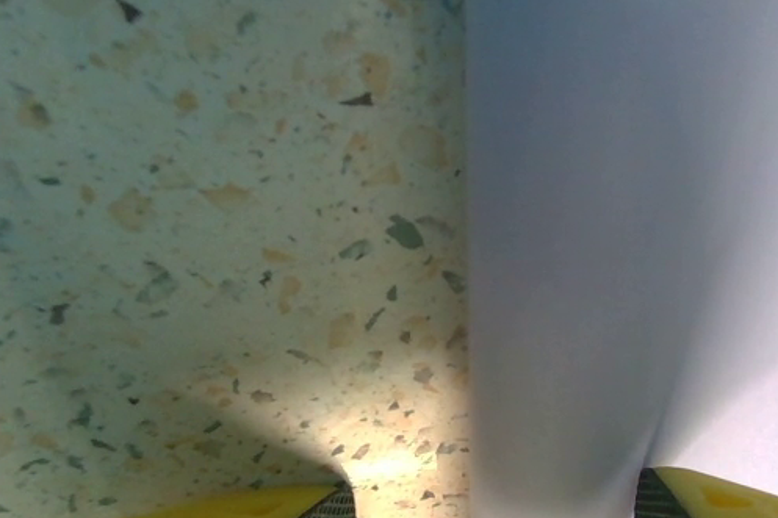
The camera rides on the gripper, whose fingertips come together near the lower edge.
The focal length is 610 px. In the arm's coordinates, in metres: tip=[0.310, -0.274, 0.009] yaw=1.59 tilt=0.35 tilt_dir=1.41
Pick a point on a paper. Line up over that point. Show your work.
Paper: at (713, 179)
Where the gripper would land: (482, 488)
Offset right in the image ~ 0.031 m
Offset up in the image ~ 0.047 m
Image right, in the arm's axes = (cos(yaw), sin(yaw)) = (cos(1.59), sin(1.59)) = (-0.019, 1.000)
Image up, in the arm's axes = (-sin(yaw), cos(yaw)) = (-1.000, -0.019)
Move = offset right * image right + offset up * image up = 0.031 * (-0.019, 1.000) + 0.047 * (-1.000, -0.019) = (-0.048, 0.030) m
Target = tip + move = (0.310, -0.274) + (-0.048, 0.030) = (0.262, -0.244) m
Length of the move = sqrt((-0.048)**2 + 0.030**2) = 0.057 m
Lined up before the move (within 0.02 m)? 0.057 >= 0.02, so no
